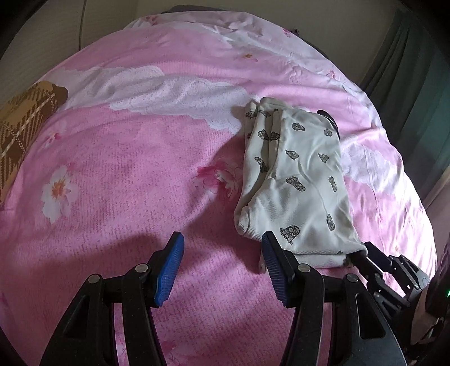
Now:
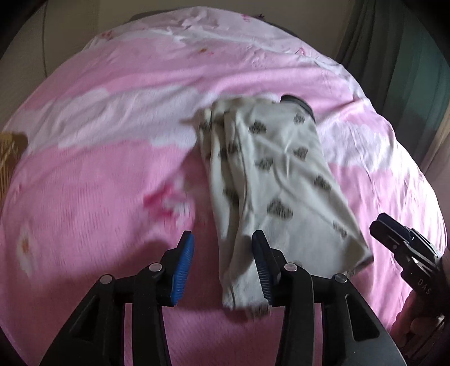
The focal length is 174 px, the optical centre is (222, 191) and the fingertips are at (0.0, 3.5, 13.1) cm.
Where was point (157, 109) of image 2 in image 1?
[211, 98]
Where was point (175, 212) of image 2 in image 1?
[227, 185]
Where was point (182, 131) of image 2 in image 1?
[234, 121]
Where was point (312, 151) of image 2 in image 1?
[333, 160]
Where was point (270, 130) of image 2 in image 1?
[306, 132]
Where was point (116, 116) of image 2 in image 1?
[172, 94]
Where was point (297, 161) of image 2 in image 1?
[319, 163]
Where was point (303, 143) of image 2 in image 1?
[327, 151]
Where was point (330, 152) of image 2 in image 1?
[346, 167]
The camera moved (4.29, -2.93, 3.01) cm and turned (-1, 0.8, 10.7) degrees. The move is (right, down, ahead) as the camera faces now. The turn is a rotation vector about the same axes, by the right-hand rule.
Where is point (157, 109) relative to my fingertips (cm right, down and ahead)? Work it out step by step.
In image 1: (211, 98)
Lens distortion: too large to triangulate
Depth by eye: about 21.0 cm
Right of the camera: about -9.0 cm
Down from the camera: about -11.4 cm
From the fingertips = (right, down, depth) - fingertips = (-9.0, -11.4, 21.0) - (0.0, 3.5, 13.1) = (-9.0, -14.9, 7.9) cm
If I closed now, would that point be between the fingertips? no
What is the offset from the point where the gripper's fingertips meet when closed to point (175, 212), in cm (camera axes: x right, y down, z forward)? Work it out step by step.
In image 1: (227, 185)
Lens distortion: small
With the camera's turn undone = (227, 185) rotated by (1, -0.8, -10.7) degrees = (223, 181)
Parallax in x = 223 - 175 = 48 px
Pixels from centre = 223 - 222 = 1 px
Depth = (focal length * move right - pixels from centre * move ahead) / parallax = (174 * 4.29 - 1 * 3.01) / 48 = (746.46 - 3.01) / 48 = 743.45 / 48 = 15.5 cm
Right of the camera: about -4.3 cm
Down from the camera: about 2.0 cm
From the fingertips = (right, down, depth) - fingertips = (-4.3, 2.0, 15.5) - (0.0, 3.5, 13.1) = (-4.3, -1.5, 2.4) cm
If I closed now, would that point be between the fingertips? no
